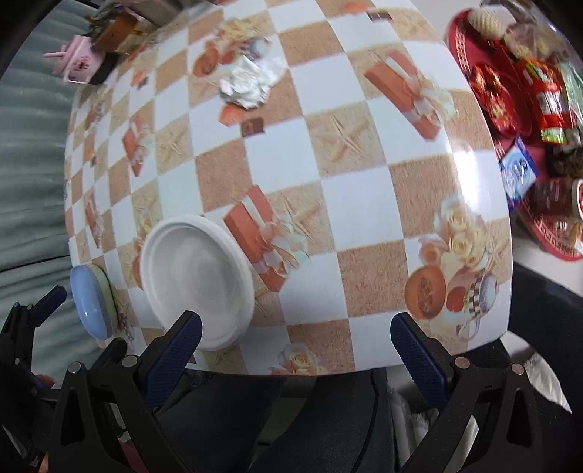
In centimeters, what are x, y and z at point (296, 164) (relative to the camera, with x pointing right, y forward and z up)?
(0.4, 21.1, 6.8)

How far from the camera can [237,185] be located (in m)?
0.229

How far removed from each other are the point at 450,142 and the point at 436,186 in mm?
46

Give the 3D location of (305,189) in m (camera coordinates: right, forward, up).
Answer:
(0.013, 0.212, 0.044)

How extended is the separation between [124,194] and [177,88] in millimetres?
169

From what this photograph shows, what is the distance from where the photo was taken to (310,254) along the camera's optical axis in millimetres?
217

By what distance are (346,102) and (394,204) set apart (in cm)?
10.8

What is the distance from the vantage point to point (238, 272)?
20.0 cm

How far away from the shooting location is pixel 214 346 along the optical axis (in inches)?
8.56

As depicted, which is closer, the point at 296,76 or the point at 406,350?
the point at 406,350

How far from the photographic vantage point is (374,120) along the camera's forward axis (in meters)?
0.184

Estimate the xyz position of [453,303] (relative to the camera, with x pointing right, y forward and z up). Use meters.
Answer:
(0.158, 0.176, -0.063)

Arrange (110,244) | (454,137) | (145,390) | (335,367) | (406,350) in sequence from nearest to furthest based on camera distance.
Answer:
1. (145,390)
2. (406,350)
3. (454,137)
4. (335,367)
5. (110,244)

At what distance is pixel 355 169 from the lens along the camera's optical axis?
197 millimetres

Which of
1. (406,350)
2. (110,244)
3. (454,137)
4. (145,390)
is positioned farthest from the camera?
(110,244)

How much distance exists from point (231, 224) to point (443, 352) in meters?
0.216

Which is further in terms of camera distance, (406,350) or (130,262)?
(130,262)

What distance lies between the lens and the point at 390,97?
175mm

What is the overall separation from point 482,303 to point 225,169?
0.302 m

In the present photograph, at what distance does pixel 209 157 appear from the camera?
0.234 metres

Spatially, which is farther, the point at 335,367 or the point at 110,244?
the point at 110,244

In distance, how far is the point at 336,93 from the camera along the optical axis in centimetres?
19.0

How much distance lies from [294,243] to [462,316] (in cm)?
18.9
